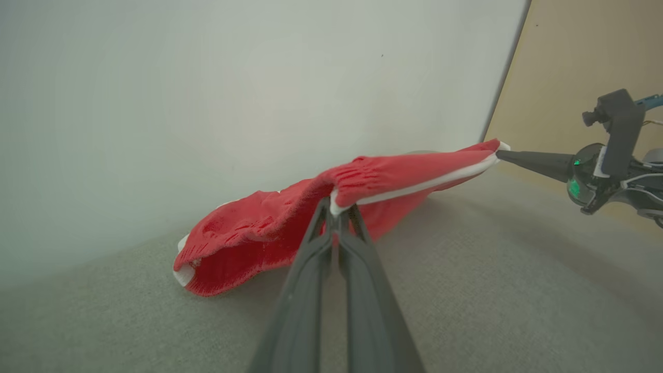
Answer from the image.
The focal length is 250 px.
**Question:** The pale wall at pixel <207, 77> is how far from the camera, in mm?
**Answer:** ~381 mm

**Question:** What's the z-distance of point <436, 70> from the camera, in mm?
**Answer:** ~768 mm

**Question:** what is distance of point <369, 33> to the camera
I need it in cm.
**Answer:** ~56.2 cm

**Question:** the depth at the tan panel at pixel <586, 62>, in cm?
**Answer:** ~77.6 cm

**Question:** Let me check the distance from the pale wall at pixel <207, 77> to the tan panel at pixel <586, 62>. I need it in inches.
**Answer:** ~44.0 in

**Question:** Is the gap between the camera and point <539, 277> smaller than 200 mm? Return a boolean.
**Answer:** False

